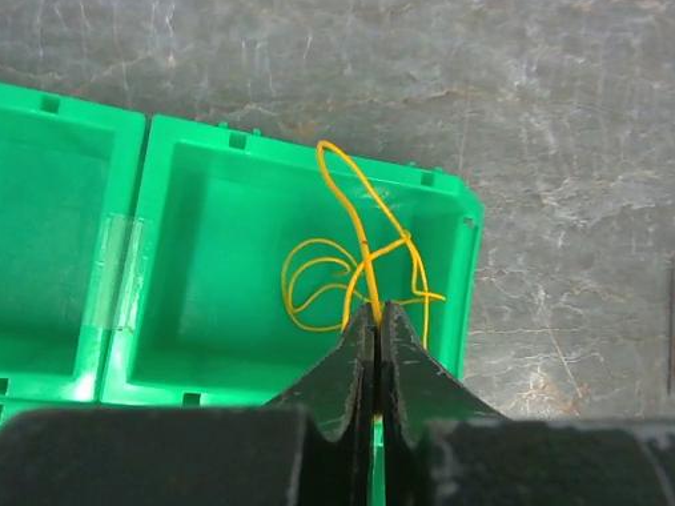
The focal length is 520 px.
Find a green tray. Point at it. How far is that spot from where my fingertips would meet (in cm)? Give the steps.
Where the fingertips would meet: pixel (378, 320), depth ≈ 14.9 cm
Green tray: pixel (45, 164), depth ≈ 26.7 cm
Forward = object depth - fingertip depth = 26.7 - 14.9 = 11.8 cm
Right of the fingertips ≈ -17.4 cm
Down from the fingertips ≈ -6.5 cm
Distance = √(forward² + right² + down²) = √(11.8² + (-17.4)² + (-6.5)²) = 22.0 cm
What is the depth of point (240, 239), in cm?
29.6
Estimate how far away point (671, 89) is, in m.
0.390
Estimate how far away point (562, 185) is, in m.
0.361
